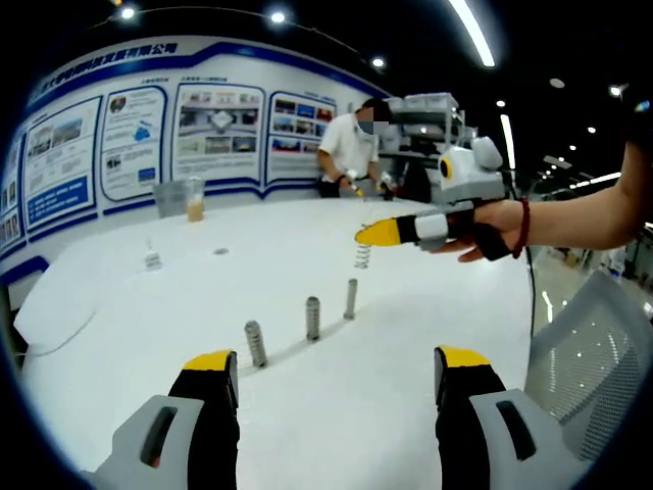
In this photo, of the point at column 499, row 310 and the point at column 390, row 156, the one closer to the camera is the point at column 499, row 310.
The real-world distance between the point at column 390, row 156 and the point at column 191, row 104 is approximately 241.7 cm.
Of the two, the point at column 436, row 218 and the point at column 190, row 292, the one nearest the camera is the point at column 436, row 218.
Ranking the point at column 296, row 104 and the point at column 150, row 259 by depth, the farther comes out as the point at column 296, row 104.
